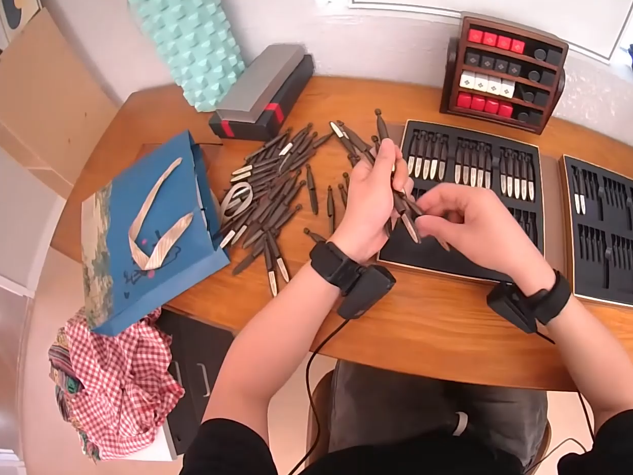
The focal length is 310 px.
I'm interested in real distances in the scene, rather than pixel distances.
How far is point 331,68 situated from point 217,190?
0.338 meters

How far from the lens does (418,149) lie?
0.439m

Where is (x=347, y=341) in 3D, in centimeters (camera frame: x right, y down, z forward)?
(3.5, 12.6, 36.4)

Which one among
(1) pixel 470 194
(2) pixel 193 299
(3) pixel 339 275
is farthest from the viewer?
(2) pixel 193 299

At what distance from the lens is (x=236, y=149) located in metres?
0.530

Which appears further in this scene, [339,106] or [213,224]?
[339,106]

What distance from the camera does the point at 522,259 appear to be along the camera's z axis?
0.826 feet

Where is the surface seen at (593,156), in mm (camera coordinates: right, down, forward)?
(483, -157, 381)

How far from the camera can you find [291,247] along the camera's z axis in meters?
0.435

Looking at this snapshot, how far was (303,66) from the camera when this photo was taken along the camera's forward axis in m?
0.544

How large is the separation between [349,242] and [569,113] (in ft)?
1.698

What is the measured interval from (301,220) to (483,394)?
0.443m

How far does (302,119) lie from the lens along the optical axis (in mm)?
529

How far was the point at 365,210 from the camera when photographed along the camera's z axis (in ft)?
1.060

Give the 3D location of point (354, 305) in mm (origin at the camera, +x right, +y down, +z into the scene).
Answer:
(41, 75, 339)

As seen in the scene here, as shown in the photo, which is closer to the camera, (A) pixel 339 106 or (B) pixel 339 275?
(B) pixel 339 275

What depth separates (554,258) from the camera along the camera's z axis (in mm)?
335

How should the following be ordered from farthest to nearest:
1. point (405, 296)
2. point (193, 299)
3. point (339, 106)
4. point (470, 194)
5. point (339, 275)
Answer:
point (339, 106)
point (193, 299)
point (405, 296)
point (339, 275)
point (470, 194)

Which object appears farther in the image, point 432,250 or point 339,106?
point 339,106

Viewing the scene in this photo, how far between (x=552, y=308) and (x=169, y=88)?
3.038 feet

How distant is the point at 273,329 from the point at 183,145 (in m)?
0.361

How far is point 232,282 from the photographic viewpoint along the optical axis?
428 mm

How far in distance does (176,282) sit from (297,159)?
263 millimetres
